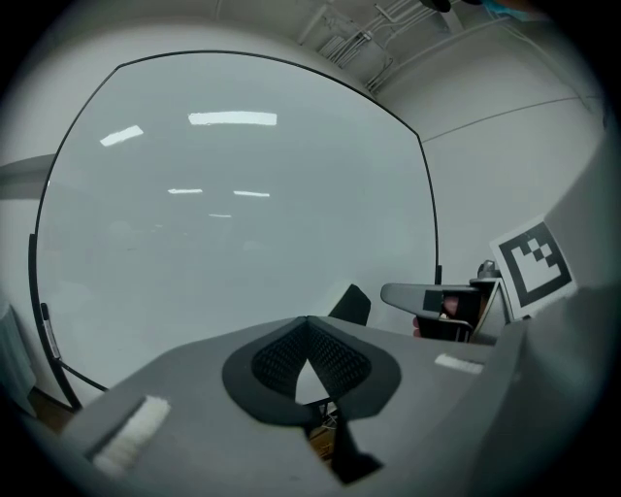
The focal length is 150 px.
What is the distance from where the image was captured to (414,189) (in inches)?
15.52

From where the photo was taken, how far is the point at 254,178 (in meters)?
0.21

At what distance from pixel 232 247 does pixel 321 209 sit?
157 mm

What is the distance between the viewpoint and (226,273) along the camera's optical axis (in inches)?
7.33

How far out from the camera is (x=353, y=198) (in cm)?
28.3

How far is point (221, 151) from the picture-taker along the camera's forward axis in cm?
18.9

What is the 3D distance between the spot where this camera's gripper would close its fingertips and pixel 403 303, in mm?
87

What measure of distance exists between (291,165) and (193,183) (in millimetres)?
160

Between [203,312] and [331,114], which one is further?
[331,114]

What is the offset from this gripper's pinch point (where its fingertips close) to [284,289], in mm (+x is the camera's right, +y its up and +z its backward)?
(-45, -13, -107)

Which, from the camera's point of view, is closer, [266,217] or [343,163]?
[266,217]

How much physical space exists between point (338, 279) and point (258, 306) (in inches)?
5.55

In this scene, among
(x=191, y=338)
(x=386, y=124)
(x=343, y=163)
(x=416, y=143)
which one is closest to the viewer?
(x=191, y=338)

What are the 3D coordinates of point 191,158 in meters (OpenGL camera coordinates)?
(-0.182, 0.136, -0.170)

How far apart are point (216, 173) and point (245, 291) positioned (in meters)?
0.18

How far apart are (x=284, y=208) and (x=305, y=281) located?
12.2 centimetres

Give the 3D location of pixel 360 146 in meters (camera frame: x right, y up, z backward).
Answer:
(0.127, 0.247, -0.309)

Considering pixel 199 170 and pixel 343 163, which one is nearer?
pixel 199 170

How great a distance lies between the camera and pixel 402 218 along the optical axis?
0.35 metres

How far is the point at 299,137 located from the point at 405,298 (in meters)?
0.31

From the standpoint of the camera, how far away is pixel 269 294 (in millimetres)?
207

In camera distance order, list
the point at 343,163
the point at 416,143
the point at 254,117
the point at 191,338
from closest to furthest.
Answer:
the point at 191,338
the point at 254,117
the point at 343,163
the point at 416,143

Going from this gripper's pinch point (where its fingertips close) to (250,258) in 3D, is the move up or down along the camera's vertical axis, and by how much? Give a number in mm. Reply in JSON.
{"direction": "up", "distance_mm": 35}

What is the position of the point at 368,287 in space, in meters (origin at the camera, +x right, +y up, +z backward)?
(0.122, -0.086, -0.283)

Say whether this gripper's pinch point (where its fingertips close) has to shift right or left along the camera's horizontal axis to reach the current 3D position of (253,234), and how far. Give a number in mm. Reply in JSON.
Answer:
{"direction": "left", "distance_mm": 88}

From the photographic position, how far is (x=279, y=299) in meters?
0.21

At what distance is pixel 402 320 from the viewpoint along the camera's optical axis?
331 millimetres
